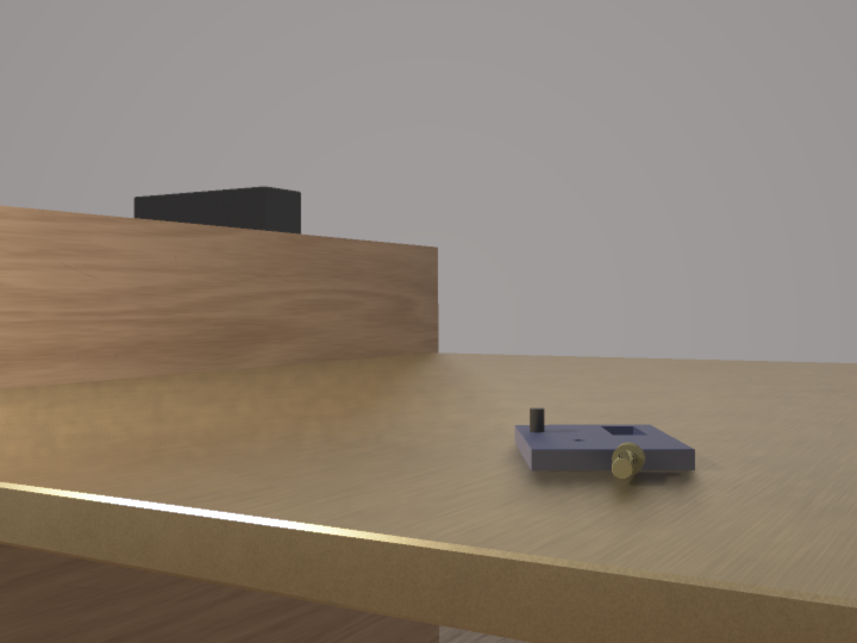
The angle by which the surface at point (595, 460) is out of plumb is 0 degrees.
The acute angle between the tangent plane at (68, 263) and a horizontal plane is 90 degrees.
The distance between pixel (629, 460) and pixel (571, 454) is 45 mm.
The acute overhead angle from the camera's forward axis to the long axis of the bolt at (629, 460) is 17 degrees.
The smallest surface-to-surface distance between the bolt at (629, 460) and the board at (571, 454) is 5 mm.
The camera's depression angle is 1 degree.
